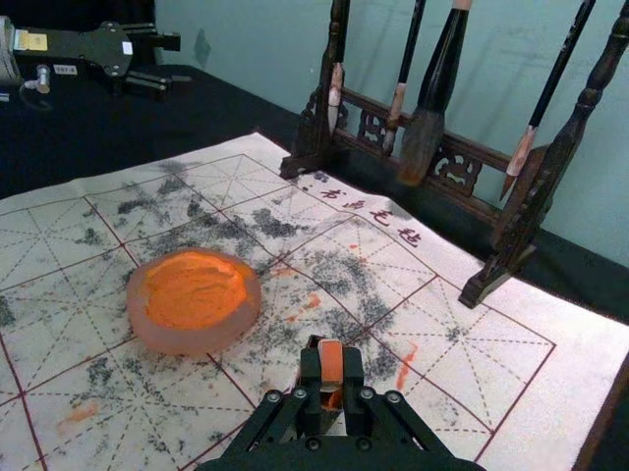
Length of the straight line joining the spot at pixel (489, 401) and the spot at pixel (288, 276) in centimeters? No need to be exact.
17 centimetres
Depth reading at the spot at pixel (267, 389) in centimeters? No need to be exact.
24 centimetres
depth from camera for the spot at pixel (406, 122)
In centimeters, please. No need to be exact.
36 centimetres
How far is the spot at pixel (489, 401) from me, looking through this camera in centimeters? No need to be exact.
24 centimetres
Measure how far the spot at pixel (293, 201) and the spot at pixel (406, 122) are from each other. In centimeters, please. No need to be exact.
14 centimetres
